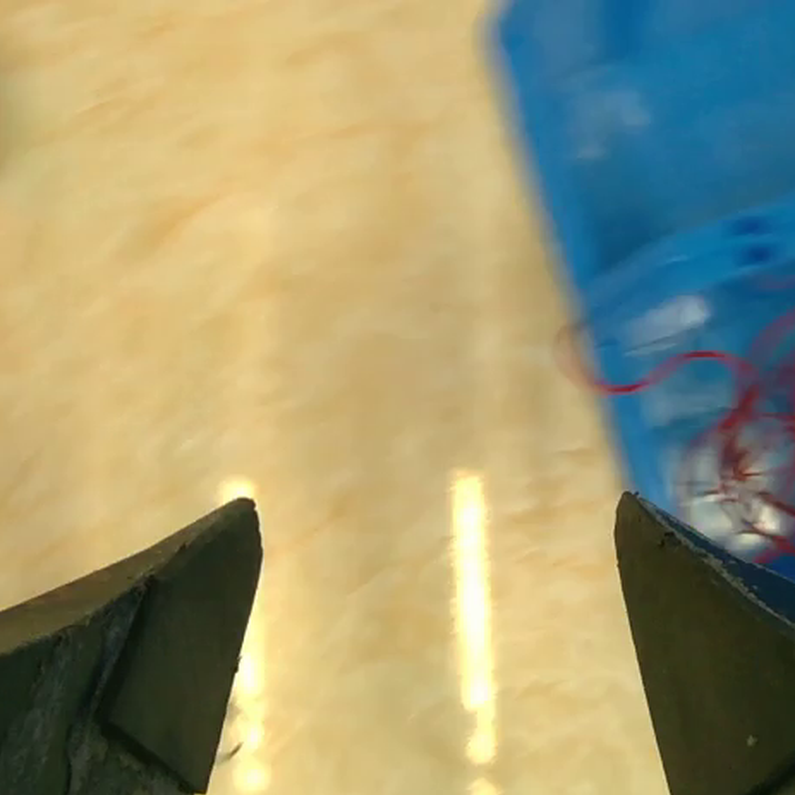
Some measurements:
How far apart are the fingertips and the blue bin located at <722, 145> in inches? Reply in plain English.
The blue bin located at <722, 145> is located 12 in from the end effector's fingertips.
